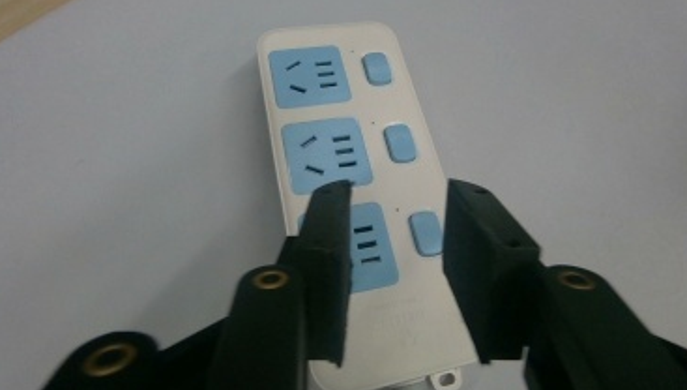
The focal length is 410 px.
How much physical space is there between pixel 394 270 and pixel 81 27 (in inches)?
8.41

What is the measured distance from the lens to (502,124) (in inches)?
8.83

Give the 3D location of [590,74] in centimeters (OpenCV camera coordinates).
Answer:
(15.5, -7.6, 24.5)

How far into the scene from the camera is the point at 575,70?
9.64 inches

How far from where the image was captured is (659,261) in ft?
0.654

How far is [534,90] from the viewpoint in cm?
23.6

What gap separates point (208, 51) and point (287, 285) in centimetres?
19.3

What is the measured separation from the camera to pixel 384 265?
158mm

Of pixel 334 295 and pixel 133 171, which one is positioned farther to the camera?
pixel 133 171

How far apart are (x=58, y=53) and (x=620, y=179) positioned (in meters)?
0.310

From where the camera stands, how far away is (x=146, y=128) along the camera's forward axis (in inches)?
8.04

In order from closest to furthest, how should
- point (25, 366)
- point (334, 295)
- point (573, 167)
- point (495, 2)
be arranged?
point (334, 295) < point (25, 366) < point (573, 167) < point (495, 2)

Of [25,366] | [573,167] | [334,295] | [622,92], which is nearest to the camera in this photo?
[334,295]

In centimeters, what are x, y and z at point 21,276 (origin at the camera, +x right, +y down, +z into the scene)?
(-13.3, 3.4, 17.3)

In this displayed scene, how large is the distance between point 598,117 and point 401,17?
0.132 m

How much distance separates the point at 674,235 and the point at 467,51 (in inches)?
5.99

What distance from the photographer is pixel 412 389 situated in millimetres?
152

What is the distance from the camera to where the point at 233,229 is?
188 millimetres

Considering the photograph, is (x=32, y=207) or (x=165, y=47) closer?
(x=32, y=207)

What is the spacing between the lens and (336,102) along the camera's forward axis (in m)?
0.184

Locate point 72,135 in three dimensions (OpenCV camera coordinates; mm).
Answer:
(-130, -28, 199)

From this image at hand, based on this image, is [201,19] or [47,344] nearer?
[47,344]

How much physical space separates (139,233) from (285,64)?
0.330ft
